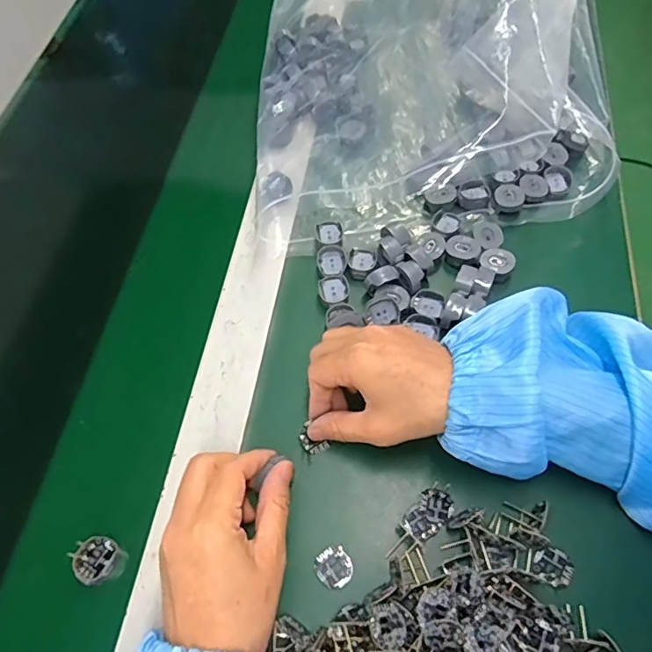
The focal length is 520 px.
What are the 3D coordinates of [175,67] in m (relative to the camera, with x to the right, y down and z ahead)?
(-0.358, -0.615, 1.246)

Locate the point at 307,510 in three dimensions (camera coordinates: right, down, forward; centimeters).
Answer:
(-1.3, 13.1, 37.1)

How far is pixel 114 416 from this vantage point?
1.416 feet

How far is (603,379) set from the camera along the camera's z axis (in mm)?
338

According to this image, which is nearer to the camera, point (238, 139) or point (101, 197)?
point (238, 139)

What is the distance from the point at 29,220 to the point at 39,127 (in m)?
0.135

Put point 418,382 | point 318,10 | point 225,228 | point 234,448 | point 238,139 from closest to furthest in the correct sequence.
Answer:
point 418,382
point 234,448
point 225,228
point 238,139
point 318,10

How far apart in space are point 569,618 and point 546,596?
0.64 inches

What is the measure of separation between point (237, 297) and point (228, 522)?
0.204 m

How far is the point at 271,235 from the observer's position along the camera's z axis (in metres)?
0.466

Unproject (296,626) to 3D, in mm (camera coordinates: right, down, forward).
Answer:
(-18, 186, 326)

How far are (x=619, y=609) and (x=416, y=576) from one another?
0.124 m

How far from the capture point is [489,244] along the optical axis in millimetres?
445

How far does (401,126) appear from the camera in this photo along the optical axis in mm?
552

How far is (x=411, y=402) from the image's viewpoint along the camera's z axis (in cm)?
32.2

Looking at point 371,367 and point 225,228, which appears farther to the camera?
point 225,228

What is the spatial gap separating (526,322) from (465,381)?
0.051 metres

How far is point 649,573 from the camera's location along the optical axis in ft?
1.101

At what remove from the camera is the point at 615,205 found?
0.483 m

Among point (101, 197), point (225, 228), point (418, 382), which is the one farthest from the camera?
point (101, 197)

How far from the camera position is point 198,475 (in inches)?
12.87

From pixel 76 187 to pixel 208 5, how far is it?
2.436 ft

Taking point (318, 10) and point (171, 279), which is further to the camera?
point (318, 10)
